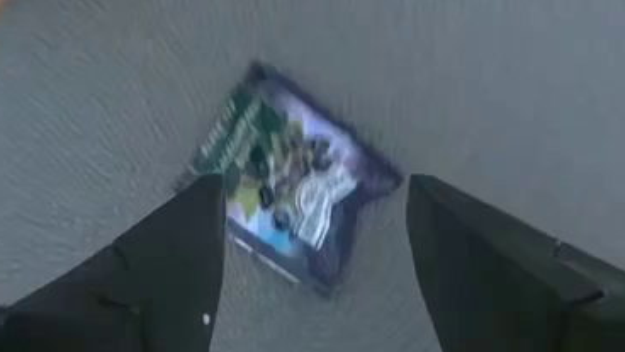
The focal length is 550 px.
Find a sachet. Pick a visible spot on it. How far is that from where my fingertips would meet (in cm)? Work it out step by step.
Where the fingertips would meet: pixel (324, 197), depth ~ 10.9 cm
Sachet: pixel (286, 176), depth ~ 21.3 cm
Ahead = object depth - fingertip depth = 21.3 - 10.9 = 10.4 cm
Right of the fingertips ~ -0.5 cm
Down from the fingertips ~ 0.9 cm
Straight-line distance = sqrt(ahead**2 + right**2 + down**2) = sqrt(10.4**2 + (-0.5)**2 + 0.9**2) = 10.5 cm
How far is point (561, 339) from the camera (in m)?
0.061
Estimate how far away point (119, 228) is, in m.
0.230
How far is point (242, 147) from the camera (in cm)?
22.1
